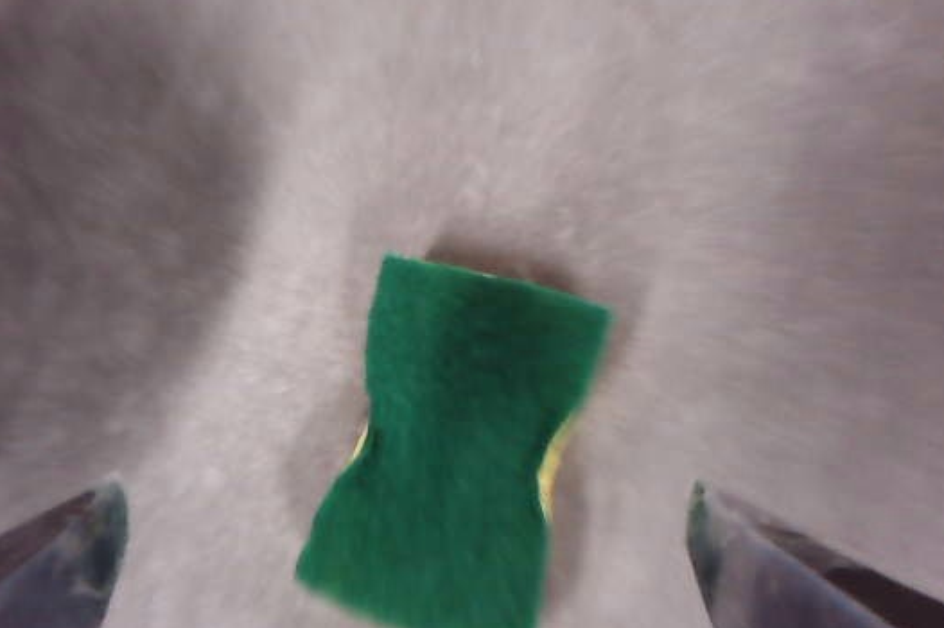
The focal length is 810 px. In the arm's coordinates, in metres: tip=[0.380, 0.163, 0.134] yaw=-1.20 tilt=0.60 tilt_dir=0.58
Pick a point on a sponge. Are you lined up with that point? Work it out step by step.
Sponge: pixel (429, 528)
Spot straight below the gripper: (452, 511)
Gap right in the picture ~ -0.006 m
Gap up in the picture ~ -0.005 m
Picture right, in the arm's axes = (cos(yaw), sin(yaw)) = (cos(-1.20), sin(-1.20)) = (0.362, -0.932)
Picture up, in the arm's axes = (-sin(yaw), cos(yaw)) = (0.932, 0.362)
Move = gap right * picture right + gap up * picture up = -0.006 * (0.362, -0.932) + (-0.005) * (0.932, 0.362) = (-0.007, 0.004) m
Target = tip + move = (0.380, 0.163) + (-0.007, 0.004) = (0.373, 0.167) m
Distance to move = sqrt((-0.007)**2 + 0.004**2) = 0.008 m
Lined up (within 0.02 m)? 0.008 < 0.02, so yes
